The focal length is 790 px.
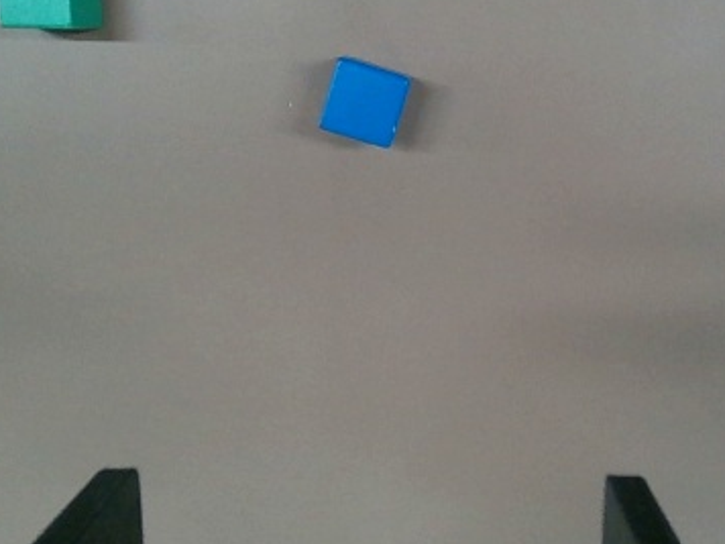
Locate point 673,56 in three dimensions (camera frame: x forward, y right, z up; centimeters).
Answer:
(53.6, 22.2, 15.4)

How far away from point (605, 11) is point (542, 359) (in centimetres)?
26.6

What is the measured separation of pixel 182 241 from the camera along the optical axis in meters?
0.608

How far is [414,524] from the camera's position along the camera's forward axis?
2.175 feet

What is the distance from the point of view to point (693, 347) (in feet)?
1.964

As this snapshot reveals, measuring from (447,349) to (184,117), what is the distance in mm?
263

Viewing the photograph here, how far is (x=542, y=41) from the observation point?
542mm

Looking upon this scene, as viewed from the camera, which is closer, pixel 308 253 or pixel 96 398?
pixel 308 253

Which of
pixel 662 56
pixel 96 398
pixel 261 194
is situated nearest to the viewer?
pixel 662 56

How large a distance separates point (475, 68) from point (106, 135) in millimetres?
274

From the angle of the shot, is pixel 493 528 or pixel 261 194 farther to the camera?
pixel 493 528

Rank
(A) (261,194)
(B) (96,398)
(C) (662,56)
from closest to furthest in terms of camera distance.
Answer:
(C) (662,56) → (A) (261,194) → (B) (96,398)

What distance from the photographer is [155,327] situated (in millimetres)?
630

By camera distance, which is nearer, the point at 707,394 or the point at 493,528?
the point at 707,394

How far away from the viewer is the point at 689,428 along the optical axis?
2.028 ft

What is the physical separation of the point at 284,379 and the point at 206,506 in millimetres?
131

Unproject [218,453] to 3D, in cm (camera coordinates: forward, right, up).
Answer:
(65.8, -11.3, -14.4)

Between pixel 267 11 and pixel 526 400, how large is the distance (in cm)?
35.3

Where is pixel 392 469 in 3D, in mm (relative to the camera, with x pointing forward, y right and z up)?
(650, 25, -158)

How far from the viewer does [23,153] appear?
598 mm

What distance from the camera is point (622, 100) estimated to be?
548 mm

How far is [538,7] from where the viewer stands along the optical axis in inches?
21.05

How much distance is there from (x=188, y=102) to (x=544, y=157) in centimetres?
26.3
